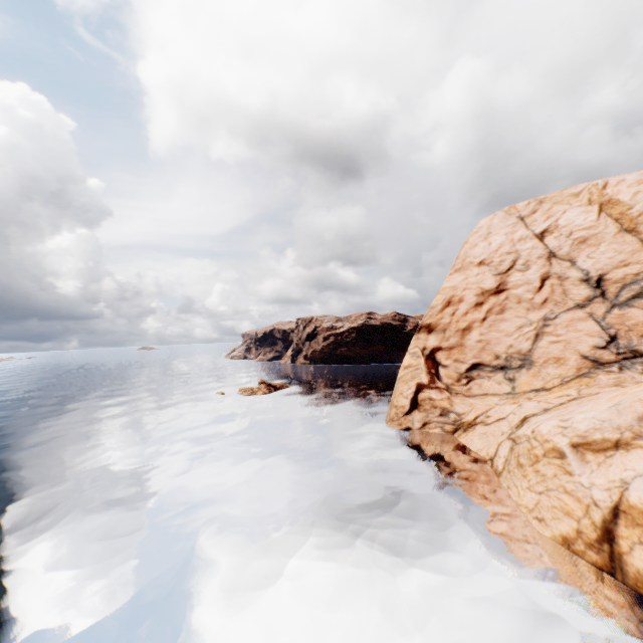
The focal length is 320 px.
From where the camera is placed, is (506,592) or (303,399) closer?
(506,592)

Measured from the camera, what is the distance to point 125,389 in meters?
67.8

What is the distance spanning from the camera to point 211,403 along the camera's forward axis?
50.2 metres

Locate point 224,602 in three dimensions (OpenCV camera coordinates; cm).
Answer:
(-388, 1123, 1286)

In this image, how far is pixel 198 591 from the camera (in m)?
13.5

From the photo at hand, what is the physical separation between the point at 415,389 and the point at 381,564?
22.8 m

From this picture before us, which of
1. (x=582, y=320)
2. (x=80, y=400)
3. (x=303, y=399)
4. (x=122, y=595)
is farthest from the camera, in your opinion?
(x=80, y=400)

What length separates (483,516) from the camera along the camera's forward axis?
700 inches

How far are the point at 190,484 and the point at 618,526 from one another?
24.1 meters

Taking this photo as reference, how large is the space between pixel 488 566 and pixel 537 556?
251cm

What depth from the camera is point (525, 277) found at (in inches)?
1561

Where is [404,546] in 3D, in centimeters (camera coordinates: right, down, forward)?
(405, 1098, 1573)

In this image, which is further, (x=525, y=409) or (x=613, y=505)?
(x=525, y=409)

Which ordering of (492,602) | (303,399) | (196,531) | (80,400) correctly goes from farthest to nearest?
(80,400), (303,399), (196,531), (492,602)

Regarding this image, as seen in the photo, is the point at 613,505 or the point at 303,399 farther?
the point at 303,399

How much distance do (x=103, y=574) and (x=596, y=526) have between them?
22.3 m

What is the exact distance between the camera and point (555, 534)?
616 inches

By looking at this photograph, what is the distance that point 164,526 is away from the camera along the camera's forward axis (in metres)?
18.1

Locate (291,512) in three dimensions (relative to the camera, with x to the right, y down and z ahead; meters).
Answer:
(-1.75, 11.27, 18.94)

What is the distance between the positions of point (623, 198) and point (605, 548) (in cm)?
3546

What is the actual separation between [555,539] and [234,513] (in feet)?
55.4

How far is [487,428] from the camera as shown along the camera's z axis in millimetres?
28156

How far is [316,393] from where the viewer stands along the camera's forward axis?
2159 inches
